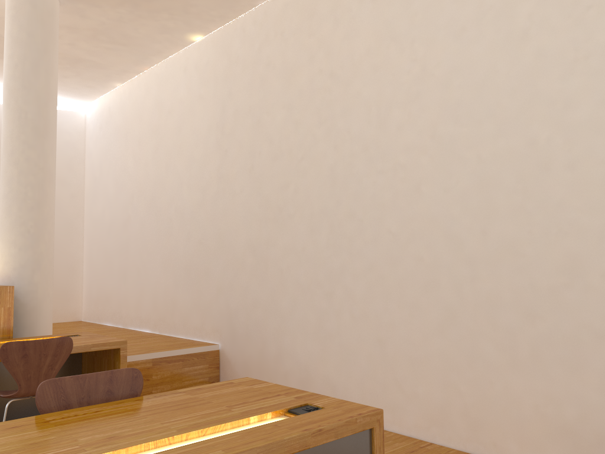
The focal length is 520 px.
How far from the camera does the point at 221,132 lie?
5113 millimetres

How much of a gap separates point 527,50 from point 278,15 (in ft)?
7.74

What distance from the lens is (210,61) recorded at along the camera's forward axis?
5.32 meters

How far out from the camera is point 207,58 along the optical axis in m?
5.38

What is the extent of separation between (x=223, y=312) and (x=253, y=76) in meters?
2.20

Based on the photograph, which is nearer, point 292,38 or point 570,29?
point 570,29

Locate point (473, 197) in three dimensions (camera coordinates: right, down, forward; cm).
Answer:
(100, -17, 307)

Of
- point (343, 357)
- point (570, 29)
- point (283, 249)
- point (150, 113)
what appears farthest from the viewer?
point (150, 113)

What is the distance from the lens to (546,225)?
9.01 ft

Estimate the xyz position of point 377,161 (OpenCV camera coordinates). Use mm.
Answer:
(521, -455, 3623)

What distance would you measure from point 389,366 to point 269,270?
1.42 meters

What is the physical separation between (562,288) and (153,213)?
4.65 metres

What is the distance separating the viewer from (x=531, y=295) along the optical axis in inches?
110

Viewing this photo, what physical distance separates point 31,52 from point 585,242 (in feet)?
14.6

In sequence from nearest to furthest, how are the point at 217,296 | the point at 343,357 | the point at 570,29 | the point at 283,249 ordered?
the point at 570,29, the point at 343,357, the point at 283,249, the point at 217,296

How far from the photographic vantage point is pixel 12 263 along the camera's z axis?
4292 mm

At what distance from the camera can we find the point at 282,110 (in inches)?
174

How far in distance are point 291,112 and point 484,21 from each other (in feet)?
5.69

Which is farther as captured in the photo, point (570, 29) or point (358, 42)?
point (358, 42)

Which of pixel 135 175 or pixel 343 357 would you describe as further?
pixel 135 175

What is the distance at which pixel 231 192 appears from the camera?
4.94 m

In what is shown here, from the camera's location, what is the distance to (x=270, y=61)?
4.58m

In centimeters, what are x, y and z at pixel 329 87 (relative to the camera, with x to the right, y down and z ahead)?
(21, -106, 401)
